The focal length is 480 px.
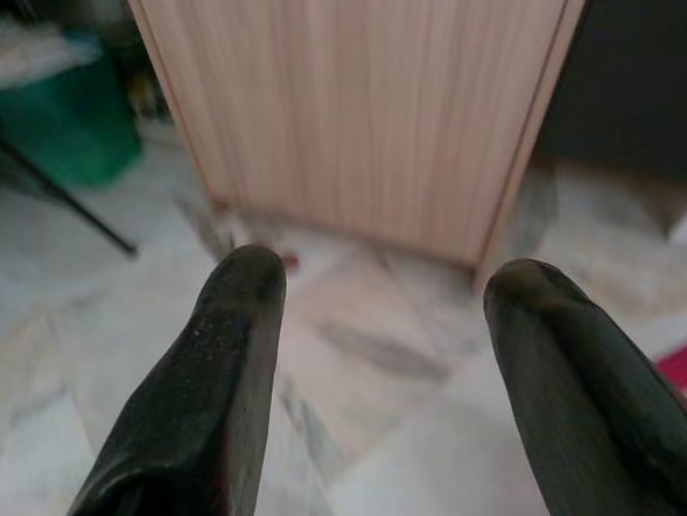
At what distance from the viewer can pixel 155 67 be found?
73.6cm

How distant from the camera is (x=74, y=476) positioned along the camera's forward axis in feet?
2.430

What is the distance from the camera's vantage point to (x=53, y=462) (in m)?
0.756

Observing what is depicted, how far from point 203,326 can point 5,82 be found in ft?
3.624

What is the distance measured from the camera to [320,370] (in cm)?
82.5

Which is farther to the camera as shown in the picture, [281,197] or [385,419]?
[281,197]

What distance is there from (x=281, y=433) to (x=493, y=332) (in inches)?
28.58

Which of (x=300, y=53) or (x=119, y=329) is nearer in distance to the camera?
(x=300, y=53)

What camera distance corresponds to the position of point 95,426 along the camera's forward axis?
30.95 inches

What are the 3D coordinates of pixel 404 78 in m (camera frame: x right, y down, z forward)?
(0.077, -0.229, 0.601)

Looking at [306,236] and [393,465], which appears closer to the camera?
[393,465]

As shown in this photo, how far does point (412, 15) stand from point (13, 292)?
0.904 m

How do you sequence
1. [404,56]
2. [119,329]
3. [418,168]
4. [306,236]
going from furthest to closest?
1. [306,236]
2. [119,329]
3. [418,168]
4. [404,56]

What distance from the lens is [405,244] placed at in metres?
0.868

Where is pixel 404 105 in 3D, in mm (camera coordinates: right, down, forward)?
(81, -205, 633)

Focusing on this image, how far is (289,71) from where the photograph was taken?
2.152 feet

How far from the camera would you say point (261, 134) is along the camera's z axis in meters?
0.775

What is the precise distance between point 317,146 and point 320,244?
0.280m

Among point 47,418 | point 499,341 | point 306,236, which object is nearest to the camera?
point 499,341

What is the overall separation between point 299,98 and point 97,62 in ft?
1.891

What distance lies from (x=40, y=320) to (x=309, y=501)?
0.612 m

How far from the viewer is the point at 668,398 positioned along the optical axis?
0.197 feet

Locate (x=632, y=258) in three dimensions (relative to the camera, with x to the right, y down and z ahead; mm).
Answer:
(599, 1, 964)
